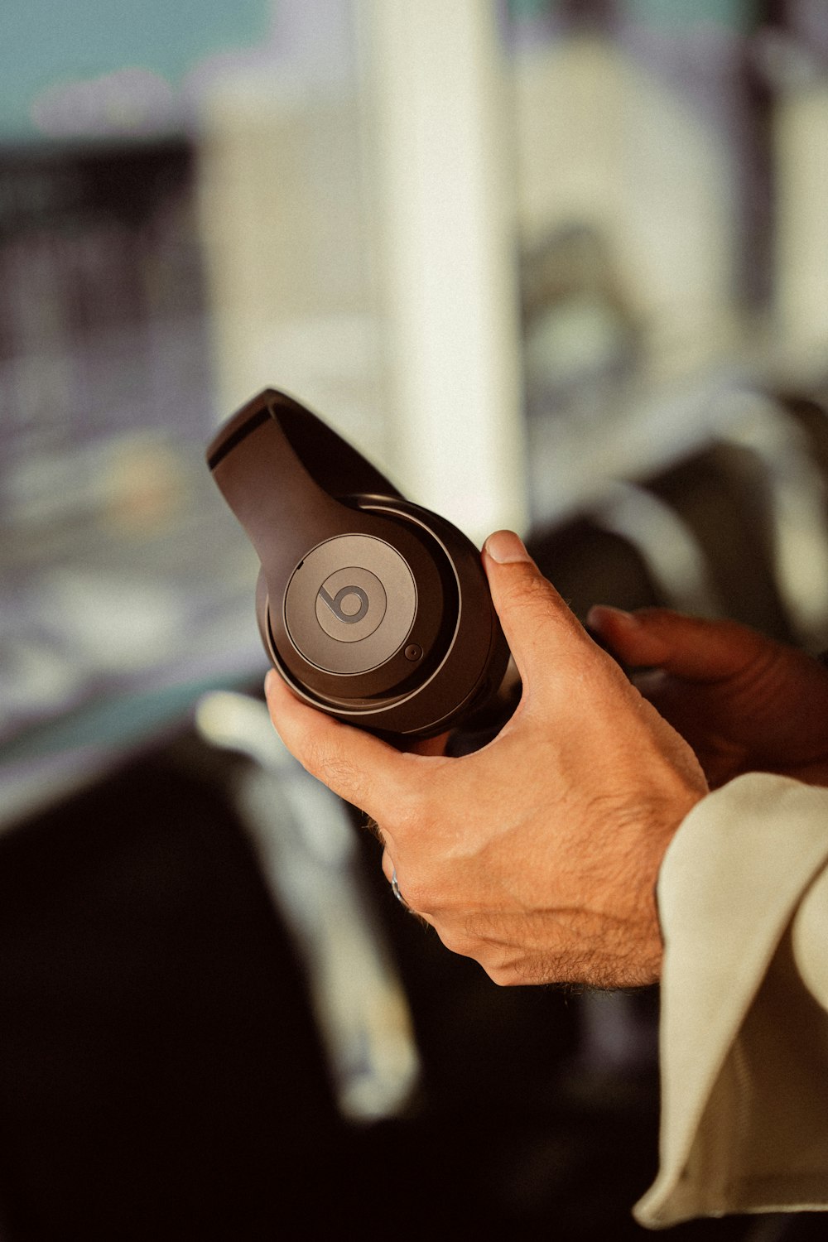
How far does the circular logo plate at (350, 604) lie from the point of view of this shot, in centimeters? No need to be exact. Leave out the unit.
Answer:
59
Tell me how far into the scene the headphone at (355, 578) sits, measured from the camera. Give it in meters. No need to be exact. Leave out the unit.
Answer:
0.59
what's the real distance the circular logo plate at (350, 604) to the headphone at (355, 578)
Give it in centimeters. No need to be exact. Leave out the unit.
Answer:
1
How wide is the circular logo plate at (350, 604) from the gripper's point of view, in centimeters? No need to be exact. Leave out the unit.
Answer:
5
